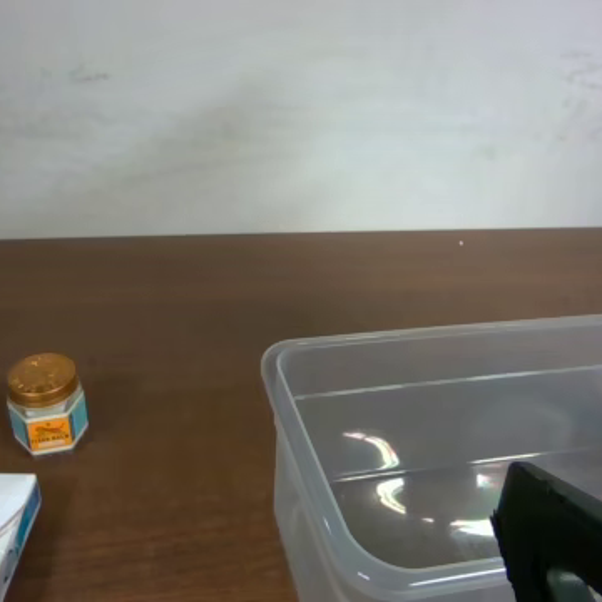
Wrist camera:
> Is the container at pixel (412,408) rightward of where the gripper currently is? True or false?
true
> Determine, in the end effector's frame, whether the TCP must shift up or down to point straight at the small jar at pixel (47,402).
down
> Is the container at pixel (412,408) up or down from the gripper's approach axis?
down
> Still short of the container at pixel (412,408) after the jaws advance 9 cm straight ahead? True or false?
true
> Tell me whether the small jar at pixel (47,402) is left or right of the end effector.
left
